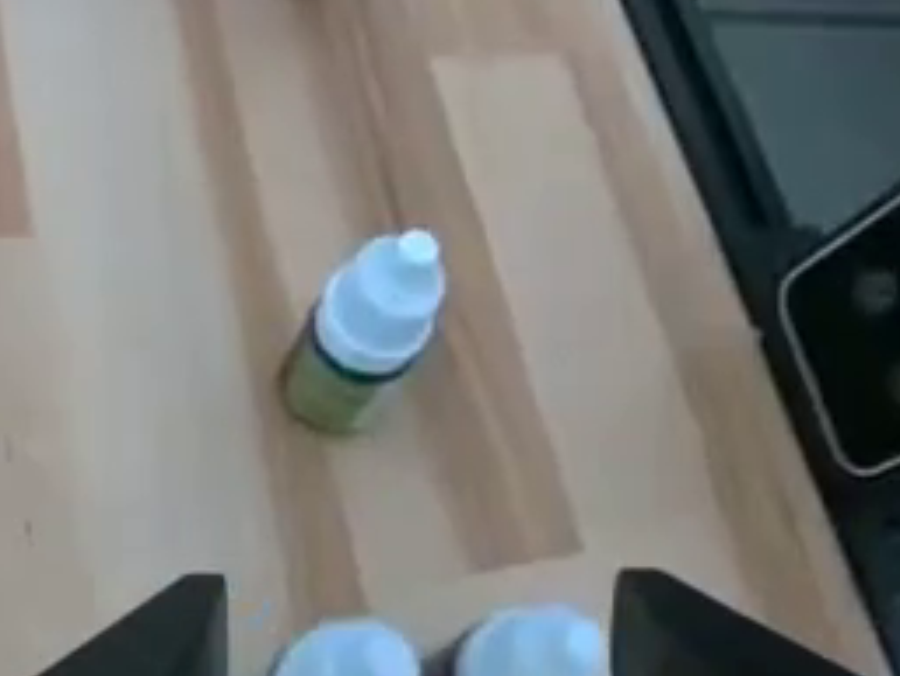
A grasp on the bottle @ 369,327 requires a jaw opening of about 0.7 in.
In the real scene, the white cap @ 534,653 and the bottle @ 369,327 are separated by 2.1 in, point to point.
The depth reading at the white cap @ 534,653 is 6.0 in.
